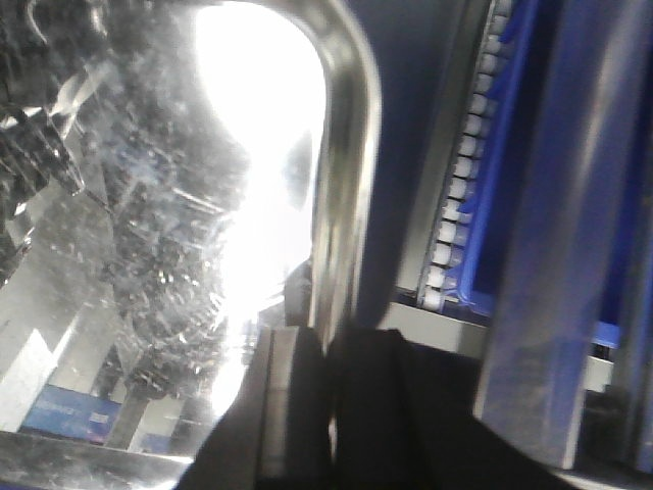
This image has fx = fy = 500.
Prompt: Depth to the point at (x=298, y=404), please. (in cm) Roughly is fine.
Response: ~9 centimeters

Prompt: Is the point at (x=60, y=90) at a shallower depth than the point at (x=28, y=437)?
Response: yes

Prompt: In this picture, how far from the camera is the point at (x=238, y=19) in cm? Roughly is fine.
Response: ~14 centimeters

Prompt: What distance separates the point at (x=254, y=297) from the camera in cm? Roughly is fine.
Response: ~16 centimeters

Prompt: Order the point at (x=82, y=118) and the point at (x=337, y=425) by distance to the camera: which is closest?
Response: the point at (x=337, y=425)

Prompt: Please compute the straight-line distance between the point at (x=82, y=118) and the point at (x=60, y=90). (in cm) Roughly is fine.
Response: ~1 centimeter

